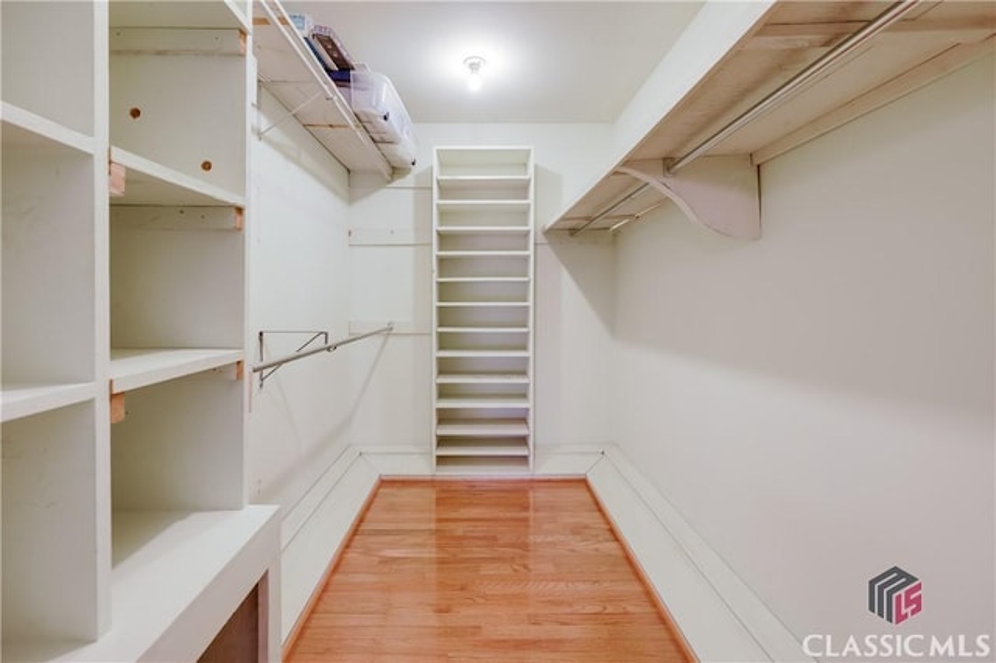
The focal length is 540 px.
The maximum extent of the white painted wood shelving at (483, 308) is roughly 2.22 m.
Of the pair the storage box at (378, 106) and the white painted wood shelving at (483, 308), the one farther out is the white painted wood shelving.
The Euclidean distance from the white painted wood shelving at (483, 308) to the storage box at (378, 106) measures 1.52 m.
